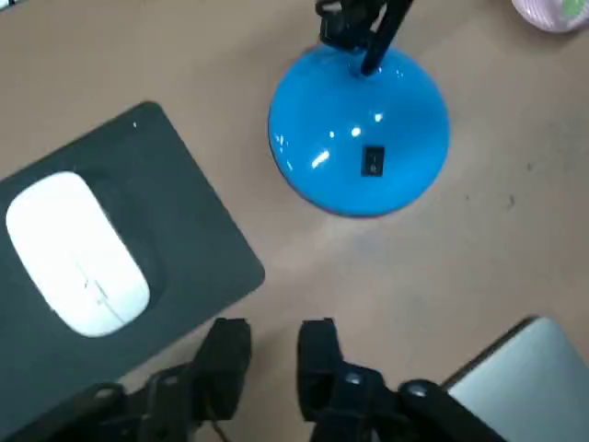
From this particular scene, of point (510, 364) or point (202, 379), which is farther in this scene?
point (510, 364)

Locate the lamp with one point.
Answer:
(360, 139)

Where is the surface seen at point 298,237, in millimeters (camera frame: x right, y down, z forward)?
(1, 9, 263)

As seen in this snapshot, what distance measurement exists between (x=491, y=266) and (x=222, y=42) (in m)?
0.273

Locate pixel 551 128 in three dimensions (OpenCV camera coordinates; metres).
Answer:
(0.210, -0.080, 0.291)

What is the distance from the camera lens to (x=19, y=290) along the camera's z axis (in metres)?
0.242

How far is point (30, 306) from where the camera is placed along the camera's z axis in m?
0.241

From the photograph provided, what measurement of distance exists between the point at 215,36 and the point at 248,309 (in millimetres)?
213

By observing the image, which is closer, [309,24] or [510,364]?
[510,364]

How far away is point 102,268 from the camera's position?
0.226 m

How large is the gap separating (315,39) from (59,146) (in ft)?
0.695

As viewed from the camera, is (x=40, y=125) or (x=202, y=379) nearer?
(x=202, y=379)

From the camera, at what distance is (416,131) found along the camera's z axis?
0.890ft

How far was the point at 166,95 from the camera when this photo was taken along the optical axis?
27.0cm

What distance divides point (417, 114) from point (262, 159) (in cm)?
12.4

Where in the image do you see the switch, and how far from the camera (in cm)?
(372, 161), 23.9 cm

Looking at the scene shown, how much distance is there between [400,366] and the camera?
25.6 cm

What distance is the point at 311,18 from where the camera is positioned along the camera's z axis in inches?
11.33

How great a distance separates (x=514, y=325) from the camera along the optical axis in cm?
26.6
